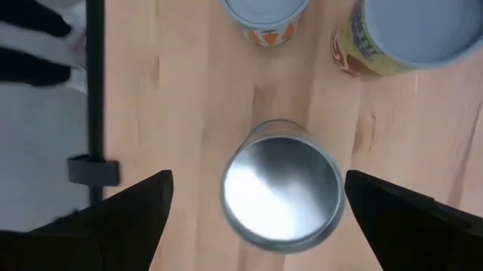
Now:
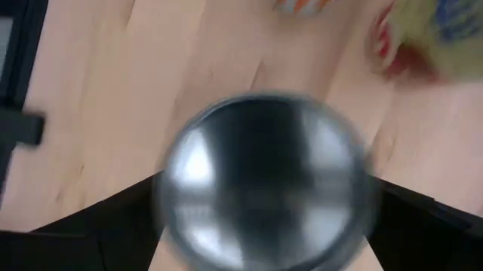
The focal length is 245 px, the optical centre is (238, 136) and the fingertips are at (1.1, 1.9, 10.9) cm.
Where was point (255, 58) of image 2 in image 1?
[250, 84]
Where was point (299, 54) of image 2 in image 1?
[281, 73]
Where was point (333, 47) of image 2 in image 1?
[306, 60]
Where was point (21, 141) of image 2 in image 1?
[105, 185]
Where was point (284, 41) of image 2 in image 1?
[268, 66]
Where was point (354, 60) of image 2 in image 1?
[326, 65]
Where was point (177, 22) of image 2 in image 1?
[190, 73]
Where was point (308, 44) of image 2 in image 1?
[286, 63]
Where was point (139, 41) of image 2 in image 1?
[168, 92]
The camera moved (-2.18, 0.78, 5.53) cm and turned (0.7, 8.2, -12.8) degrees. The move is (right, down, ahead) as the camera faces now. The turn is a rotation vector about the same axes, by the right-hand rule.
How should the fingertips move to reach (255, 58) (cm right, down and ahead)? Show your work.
In image 1: (250, 84)
Lens distortion: small
Corrected for the turn = (250, 84) rotated by (-0.7, -8.2, 12.8) degrees = (226, 87)
Shift in x = 226 − 255 = -29 px
Pixels from centre = 226 − 238 = -12 px
Depth = (focal length × move right − pixels from centre × move ahead) ÷ shift = (245 × (-2.18) − (-12) × 5.53) ÷ (-29) = (-534.1 − (-66.36)) ÷ (-29) = -467.74 ÷ (-29) = 16.1 cm
Right of the camera = (x − centre x) × depth ÷ focal length = (255 − 238) × 16.1 ÷ 245 = 1.1 cm
Down from the camera = (y − centre y) × depth ÷ focal length = (58 − 136) × 16.1 ÷ 245 = -5.1 cm
From the fingertips = (right, down, depth) − fingertips = (1.1, -5.1, 16.1) − (1.1, 1.9, 10.9) = (0.0, -7.0, 5.2) cm
Would the fingertips close on that exact spot? no
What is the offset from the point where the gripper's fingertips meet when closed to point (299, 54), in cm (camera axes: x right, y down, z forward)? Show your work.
In image 1: (281, 73)
Lens distortion: small
Corrected for the turn = (281, 73) rotated by (-0.7, -8.2, 12.8) degrees = (258, 84)
Shift in x = 258 − 299 = -41 px
Pixels from centre = 258 − 238 = 20 px
Depth = (focal length × move right − pixels from centre × move ahead) ÷ shift = (245 × (-2.18) − 20 × 5.53) ÷ (-41) = (-534.1 − 110.6) ÷ (-41) = -644.7 ÷ (-41) = 15.7 cm
Right of the camera = (x − centre x) × depth ÷ focal length = (299 − 238) × 15.7 ÷ 245 = 3.9 cm
Down from the camera = (y − centre y) × depth ÷ focal length = (54 − 136) × 15.7 ÷ 245 = -5.3 cm
From the fingertips = (right, down, depth) − fingertips = (3.9, -5.3, 15.7) − (1.1, 1.9, 10.9) = (2.8, -7.2, 4.8) cm
Would the fingertips close on that exact spot? no
